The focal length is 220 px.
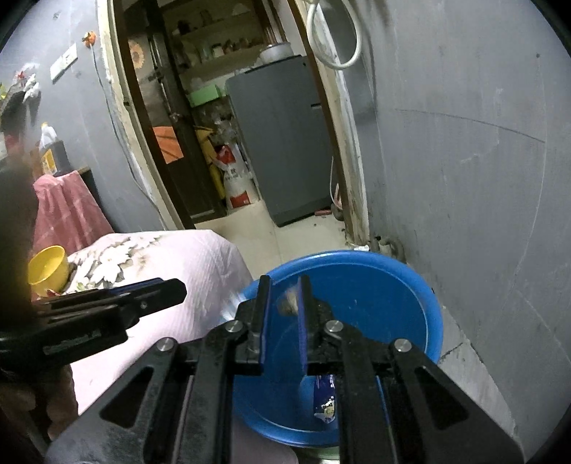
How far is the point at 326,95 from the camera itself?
2.188ft

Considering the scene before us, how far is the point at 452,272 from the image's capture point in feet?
1.657

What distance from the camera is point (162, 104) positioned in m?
1.179

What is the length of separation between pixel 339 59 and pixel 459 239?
0.655 meters

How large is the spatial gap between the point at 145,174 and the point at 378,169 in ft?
2.802

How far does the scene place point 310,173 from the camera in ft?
3.735

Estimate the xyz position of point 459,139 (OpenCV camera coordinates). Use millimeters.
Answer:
(386, -201, 348)

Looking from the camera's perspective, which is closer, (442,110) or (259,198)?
(442,110)

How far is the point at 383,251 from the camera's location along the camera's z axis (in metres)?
0.829

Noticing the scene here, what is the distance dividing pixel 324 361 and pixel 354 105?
777mm

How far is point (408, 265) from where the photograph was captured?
0.784 m

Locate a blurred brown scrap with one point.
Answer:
(289, 301)

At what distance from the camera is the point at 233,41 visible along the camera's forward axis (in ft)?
4.477

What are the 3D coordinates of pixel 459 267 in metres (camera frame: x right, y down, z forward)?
(0.480, 0.101, 0.472)

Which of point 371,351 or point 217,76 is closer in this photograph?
point 371,351

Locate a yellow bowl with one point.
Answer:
(48, 269)

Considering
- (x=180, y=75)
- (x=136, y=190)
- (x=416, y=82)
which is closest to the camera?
(x=416, y=82)

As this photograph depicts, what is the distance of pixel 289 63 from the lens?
85.2 cm

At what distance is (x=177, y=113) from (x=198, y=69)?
0.633 m
